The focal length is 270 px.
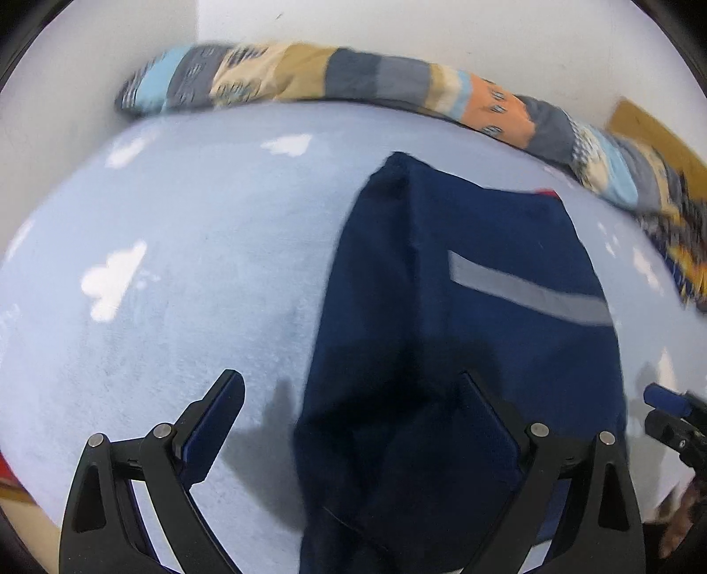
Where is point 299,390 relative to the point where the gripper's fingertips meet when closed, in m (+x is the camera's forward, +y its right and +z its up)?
(0.029, -0.033, -0.023)

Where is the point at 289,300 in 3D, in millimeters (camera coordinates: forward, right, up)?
(199, -48, -2)

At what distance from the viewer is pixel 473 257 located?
0.169 meters

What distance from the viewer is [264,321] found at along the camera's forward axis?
0.609 feet

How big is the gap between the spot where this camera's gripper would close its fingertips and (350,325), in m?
0.023

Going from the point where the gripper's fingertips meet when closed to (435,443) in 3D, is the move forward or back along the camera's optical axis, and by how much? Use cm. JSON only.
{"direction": "back", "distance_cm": 2.9}

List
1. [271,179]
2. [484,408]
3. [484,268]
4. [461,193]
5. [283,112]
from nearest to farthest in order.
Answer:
[484,408], [484,268], [461,193], [271,179], [283,112]

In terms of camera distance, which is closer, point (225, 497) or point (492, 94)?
point (225, 497)

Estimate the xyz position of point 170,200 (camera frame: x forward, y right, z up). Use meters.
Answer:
(0.261, -0.221, 0.116)

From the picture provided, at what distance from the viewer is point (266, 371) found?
0.539 ft

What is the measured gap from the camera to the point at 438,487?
8.9 centimetres

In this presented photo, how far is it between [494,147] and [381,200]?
51.4cm

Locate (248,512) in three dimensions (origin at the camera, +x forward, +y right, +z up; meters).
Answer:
(0.110, -0.059, -0.121)

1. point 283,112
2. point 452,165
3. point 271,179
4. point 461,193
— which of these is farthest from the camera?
point 283,112

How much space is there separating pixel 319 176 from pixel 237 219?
4.62 inches

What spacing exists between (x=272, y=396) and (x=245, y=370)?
0.025 m

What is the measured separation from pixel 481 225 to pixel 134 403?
287 millimetres

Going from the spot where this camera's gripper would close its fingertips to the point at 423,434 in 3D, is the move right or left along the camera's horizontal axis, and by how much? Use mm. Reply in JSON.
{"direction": "right", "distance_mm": 30}

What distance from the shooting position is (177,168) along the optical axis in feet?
1.014

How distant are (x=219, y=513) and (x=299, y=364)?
0.364 ft

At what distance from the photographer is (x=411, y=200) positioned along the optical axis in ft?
0.630

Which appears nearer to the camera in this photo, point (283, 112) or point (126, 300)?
point (126, 300)

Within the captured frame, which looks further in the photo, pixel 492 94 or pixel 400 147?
pixel 492 94

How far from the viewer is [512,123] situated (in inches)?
17.77

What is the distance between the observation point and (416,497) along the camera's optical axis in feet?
0.286

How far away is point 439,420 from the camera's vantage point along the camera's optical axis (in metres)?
0.108
